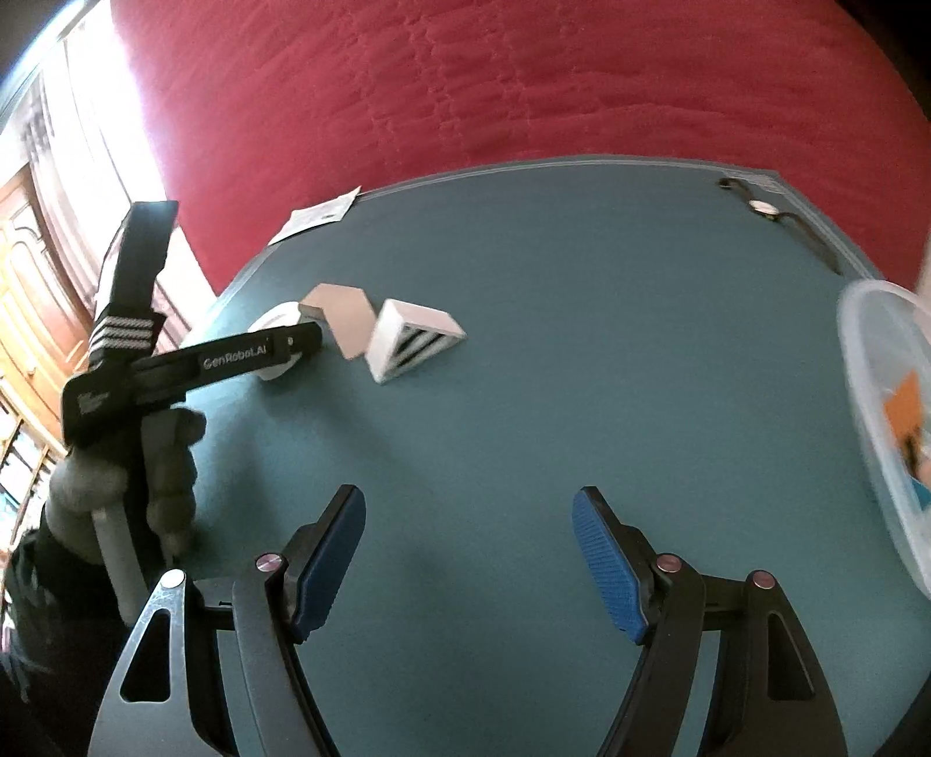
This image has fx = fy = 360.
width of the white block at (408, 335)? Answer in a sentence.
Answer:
It measures about 2.0 in.
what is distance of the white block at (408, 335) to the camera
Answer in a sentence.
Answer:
Its depth is about 7.4 in.
